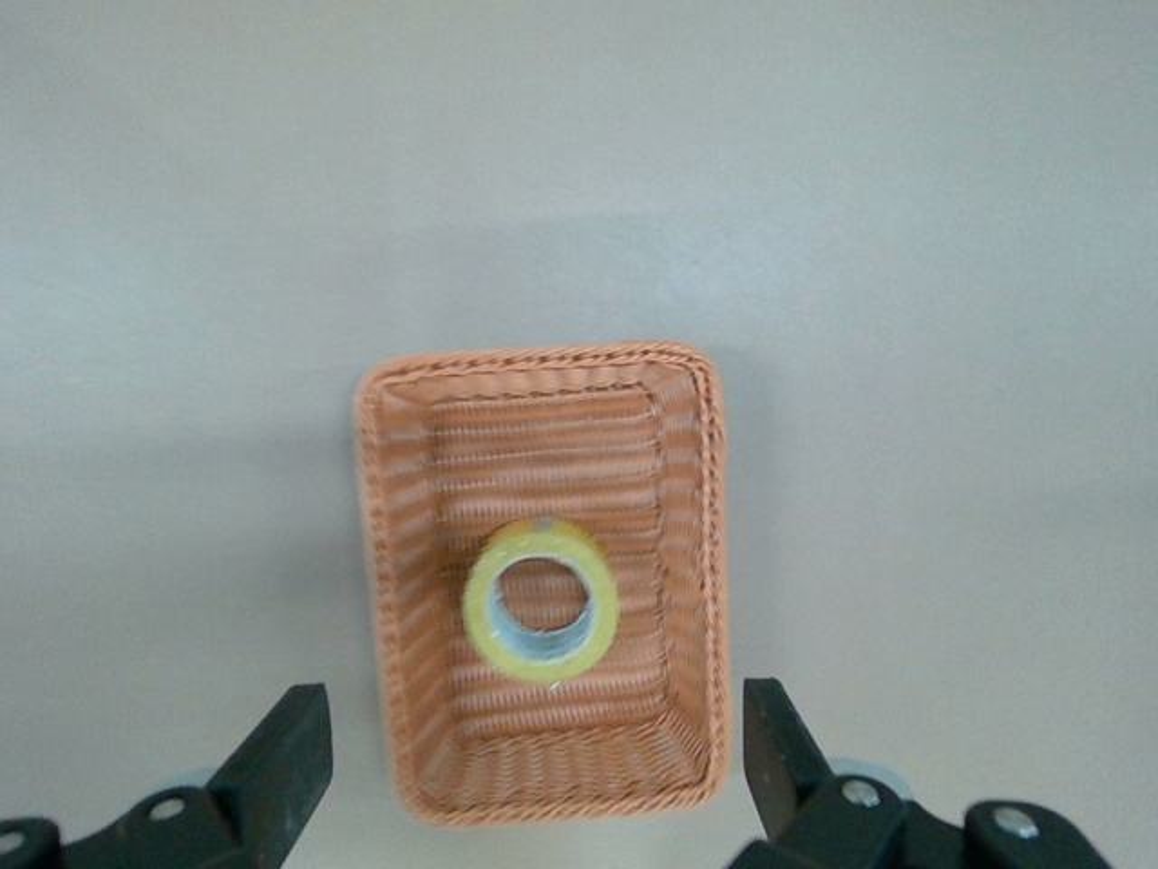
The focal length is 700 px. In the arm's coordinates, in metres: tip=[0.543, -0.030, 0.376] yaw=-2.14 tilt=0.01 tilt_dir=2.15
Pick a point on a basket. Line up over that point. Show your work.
Basket: pixel (601, 439)
Where the gripper would land: (566, 455)
Offset right in the picture ~ 0.027 m
Offset up in the picture ~ 0.012 m
Picture right, in the arm's axes = (cos(yaw), sin(yaw)) = (cos(-2.14), sin(-2.14)) = (-0.539, -0.842)
Picture up, in the arm's axes = (-sin(yaw), cos(yaw)) = (0.842, -0.539)
Move = offset right * picture right + offset up * picture up = 0.027 * (-0.539, -0.842) + 0.012 * (0.842, -0.539) = (-0.004, -0.029) m
New position = tip + move = (0.543, -0.030) + (-0.004, -0.029) = (0.539, -0.059) m
Length of the move = sqrt((-0.004)**2 + (-0.029)**2) = 0.029 m
Lined up to begin with (within 0.02 m)? 0.029 >= 0.02, so no
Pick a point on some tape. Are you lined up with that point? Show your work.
Tape: pixel (532, 656)
Where the gripper would land: (566, 455)
Offset right in the picture ~ -0.025 m
Offset up in the picture ~ -0.146 m
Picture right, in the arm's axes = (cos(yaw), sin(yaw)) = (cos(-2.14), sin(-2.14)) = (-0.539, -0.842)
Picture up, in the arm's axes = (-sin(yaw), cos(yaw)) = (0.842, -0.539)
Move = offset right * picture right + offset up * picture up = -0.025 * (-0.539, -0.842) + (-0.146) * (0.842, -0.539) = (-0.109, 0.100) m
New position = tip + move = (0.543, -0.030) + (-0.109, 0.100) = (0.434, 0.070) m
Length of the move = sqrt((-0.109)**2 + 0.100**2) = 0.148 m
Lined up (within 0.02 m)? 0.148 >= 0.02, so no
